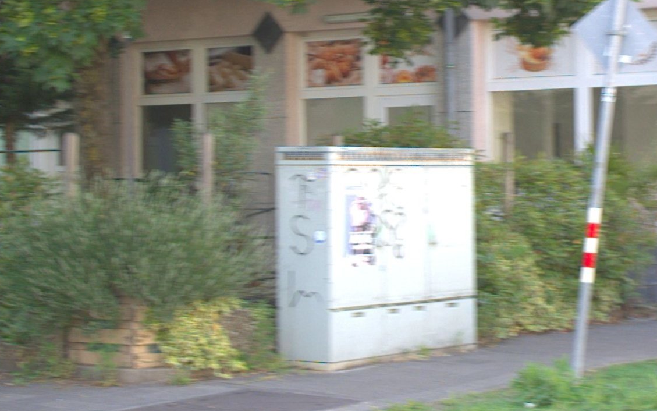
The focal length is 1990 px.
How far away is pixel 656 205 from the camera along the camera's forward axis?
19.4 m

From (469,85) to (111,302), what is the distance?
9749 millimetres

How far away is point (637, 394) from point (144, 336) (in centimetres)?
350

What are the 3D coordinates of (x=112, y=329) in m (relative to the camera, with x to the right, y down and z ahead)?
(-1.53, 0.87, 14.20)

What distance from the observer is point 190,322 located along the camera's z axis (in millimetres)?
14130

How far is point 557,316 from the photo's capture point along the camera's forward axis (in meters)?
17.8

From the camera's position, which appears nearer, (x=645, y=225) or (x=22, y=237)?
(x=22, y=237)

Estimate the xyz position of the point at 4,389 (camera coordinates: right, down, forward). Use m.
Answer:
(-2.32, 1.31, 14.29)

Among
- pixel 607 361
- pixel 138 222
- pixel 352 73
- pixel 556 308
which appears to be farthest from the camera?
pixel 352 73

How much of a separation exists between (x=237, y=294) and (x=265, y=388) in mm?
762

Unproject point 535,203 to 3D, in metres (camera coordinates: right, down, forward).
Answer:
(1.88, -0.02, 18.10)

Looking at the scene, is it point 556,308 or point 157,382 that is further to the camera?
point 556,308

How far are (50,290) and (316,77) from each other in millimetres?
10916

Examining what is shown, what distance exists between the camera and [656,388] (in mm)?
14031

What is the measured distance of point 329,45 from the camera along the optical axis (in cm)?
2458

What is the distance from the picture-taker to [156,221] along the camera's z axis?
13953mm

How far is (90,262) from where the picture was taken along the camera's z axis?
13941 mm

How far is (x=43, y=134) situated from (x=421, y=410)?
16.1m

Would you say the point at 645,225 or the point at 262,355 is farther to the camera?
the point at 645,225

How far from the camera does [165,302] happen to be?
14.0 metres

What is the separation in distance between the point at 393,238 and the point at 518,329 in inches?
96.1

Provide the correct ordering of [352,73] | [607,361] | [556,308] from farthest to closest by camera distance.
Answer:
1. [352,73]
2. [556,308]
3. [607,361]

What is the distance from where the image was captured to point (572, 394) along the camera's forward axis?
13.0 m
